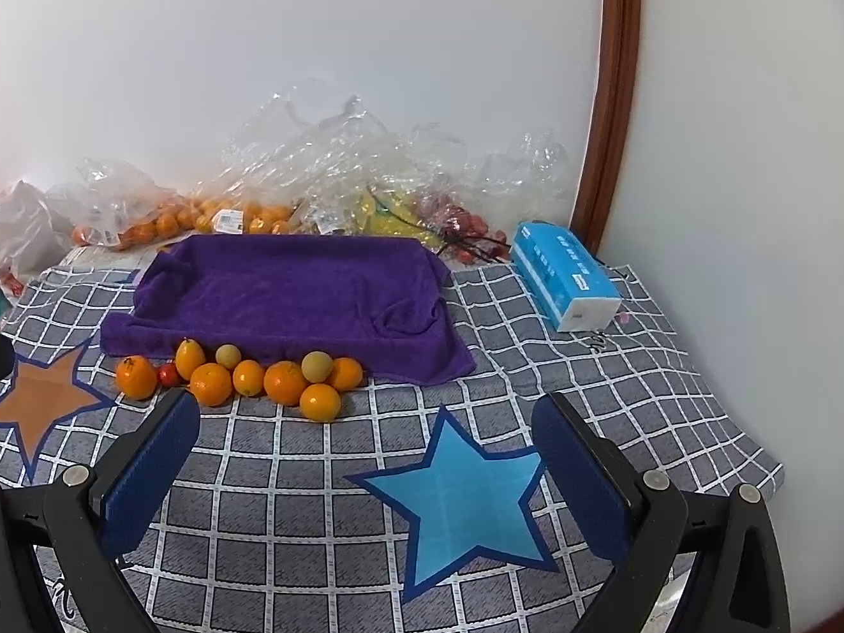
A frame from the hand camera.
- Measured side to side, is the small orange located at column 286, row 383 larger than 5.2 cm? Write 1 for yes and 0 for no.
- 0
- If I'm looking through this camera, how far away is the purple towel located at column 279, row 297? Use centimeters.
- 47.0 cm.
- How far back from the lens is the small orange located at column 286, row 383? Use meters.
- 0.333 m.
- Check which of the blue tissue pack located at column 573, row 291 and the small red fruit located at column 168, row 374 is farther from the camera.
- The blue tissue pack.
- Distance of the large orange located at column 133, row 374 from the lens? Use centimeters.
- 31.8 cm.
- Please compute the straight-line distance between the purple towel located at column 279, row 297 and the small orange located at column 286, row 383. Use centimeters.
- 15.8 cm.
